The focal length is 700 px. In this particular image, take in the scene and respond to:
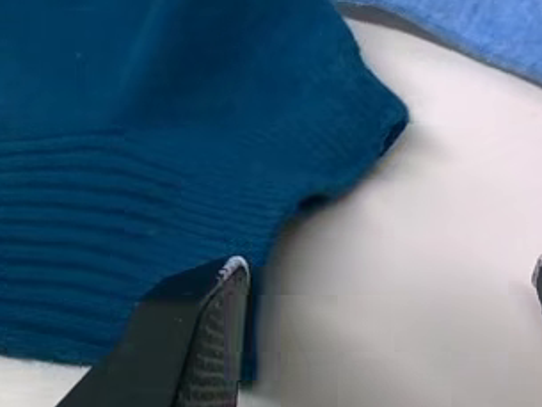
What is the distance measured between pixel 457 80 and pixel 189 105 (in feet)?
0.176

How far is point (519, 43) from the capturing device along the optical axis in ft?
0.453

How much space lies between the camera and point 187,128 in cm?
13.3

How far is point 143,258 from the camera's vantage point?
12.1 centimetres

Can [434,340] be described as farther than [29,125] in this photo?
No

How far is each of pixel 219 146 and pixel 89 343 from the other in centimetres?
4.2

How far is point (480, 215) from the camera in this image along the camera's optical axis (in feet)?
0.405

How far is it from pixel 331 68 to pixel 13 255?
0.217 feet

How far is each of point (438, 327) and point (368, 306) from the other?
0.012m

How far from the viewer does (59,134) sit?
0.133m

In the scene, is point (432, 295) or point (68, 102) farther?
point (68, 102)

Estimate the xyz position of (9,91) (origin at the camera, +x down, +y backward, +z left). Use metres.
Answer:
(-0.022, -0.140, 0.051)

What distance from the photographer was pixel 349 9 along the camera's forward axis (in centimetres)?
14.8

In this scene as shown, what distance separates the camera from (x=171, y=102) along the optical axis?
0.135 metres

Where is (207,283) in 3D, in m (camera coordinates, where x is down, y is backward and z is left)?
(0.012, -0.101, 0.009)

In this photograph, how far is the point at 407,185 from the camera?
5.01 inches

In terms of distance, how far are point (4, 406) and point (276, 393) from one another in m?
0.042

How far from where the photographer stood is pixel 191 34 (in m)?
0.134

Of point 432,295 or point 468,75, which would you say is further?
point 468,75

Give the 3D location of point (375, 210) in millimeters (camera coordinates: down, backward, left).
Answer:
(1, -125, -19)

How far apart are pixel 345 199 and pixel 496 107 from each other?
0.037 m
